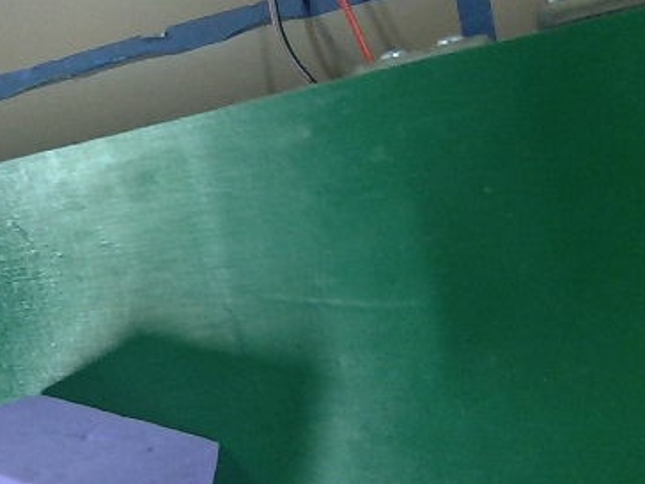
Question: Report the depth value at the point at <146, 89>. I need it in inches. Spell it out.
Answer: twelve inches

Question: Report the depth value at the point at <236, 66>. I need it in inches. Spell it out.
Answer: eleven inches

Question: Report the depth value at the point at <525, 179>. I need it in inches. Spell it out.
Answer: eight inches

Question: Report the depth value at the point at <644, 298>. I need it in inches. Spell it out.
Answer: seven inches

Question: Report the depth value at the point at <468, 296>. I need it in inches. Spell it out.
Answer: eight inches

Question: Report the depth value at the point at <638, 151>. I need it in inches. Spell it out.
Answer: seven inches

